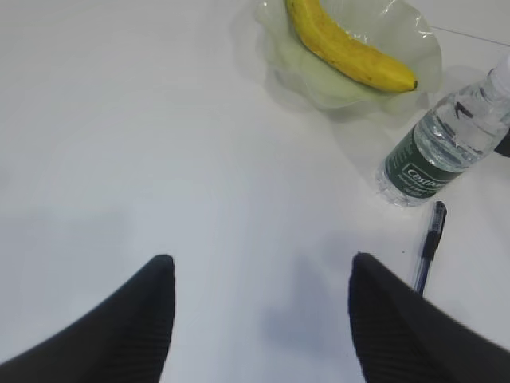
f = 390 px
If the camera focused exactly on the banana near column 360, row 61, would the white cap near column 500, row 76 be blurred because it lies behind the focus or in front of the focus? Format: JSON
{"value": "in front of the focus"}
If a box is put right beside the banana near column 360, row 61 on its left-hand side in the picture, is it horizontally closer to the bottle near column 457, row 133 than the banana near column 360, row 61 is? Format: JSON
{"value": "no"}
To place a caption next to the banana near column 360, row 61 inside the gap between the banana near column 360, row 61 and the gripper, should it sit to the left or right of the banana near column 360, row 61? Format: JSON
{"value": "left"}
Measuring distance in pixels from the image's bottom edge, which of the pen near column 434, row 233 or the banana near column 360, row 61 is closer? Format: JSON
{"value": "the pen"}
After turning the picture upside down, would the white cap near column 500, row 76 end up nearer the top edge than the pen near column 434, row 233? Format: JSON
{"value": "no"}
